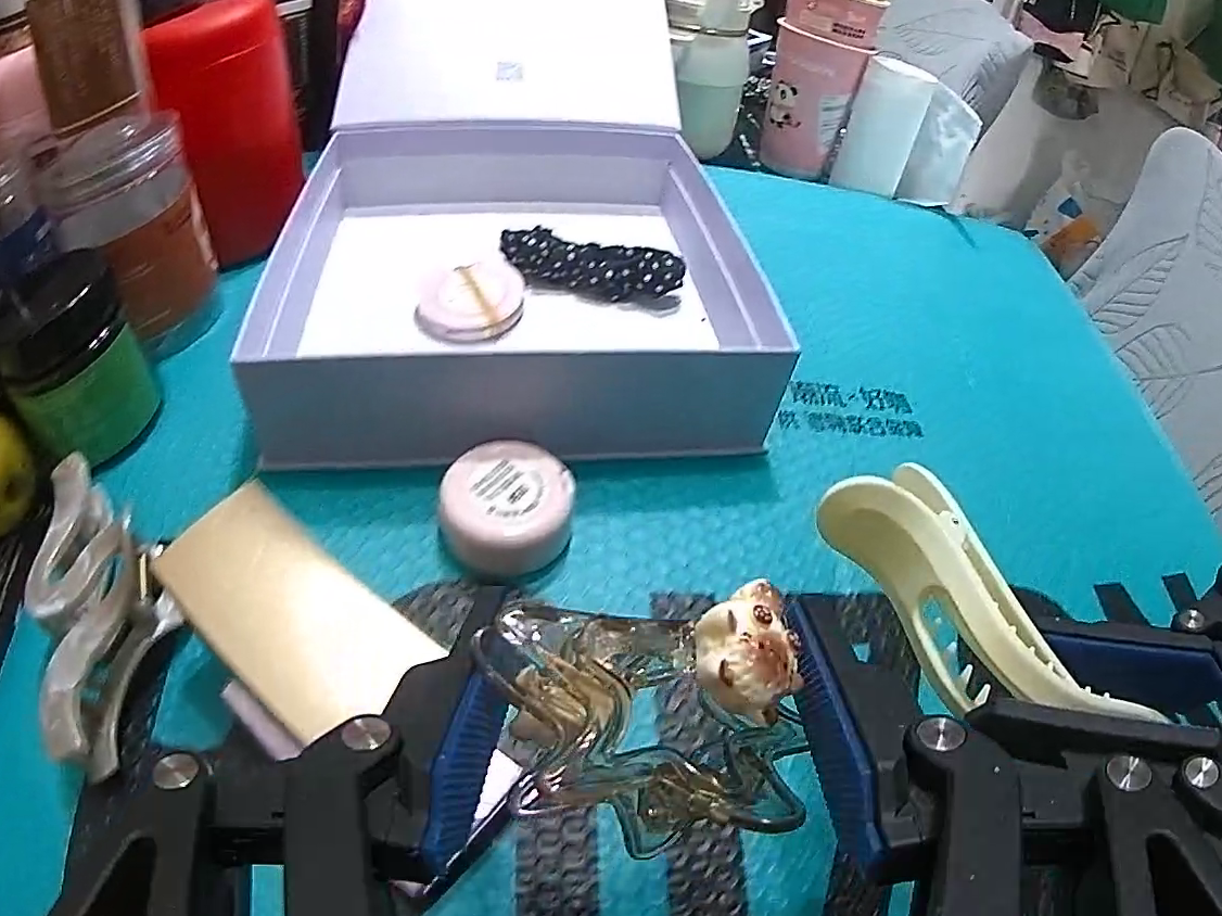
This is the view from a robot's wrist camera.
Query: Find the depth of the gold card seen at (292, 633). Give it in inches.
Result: The camera is 5.9 inches from the gold card seen at (292, 633).
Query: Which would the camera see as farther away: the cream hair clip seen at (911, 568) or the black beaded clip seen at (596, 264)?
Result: Looks like the black beaded clip.
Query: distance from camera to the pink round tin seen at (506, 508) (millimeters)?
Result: Approximately 227 millimeters.
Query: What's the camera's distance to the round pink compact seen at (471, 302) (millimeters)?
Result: 314 millimeters.
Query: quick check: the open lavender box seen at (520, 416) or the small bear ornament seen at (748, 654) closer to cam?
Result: The closer one is the small bear ornament.
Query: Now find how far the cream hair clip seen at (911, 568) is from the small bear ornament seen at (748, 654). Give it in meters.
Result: 0.055 meters or so.
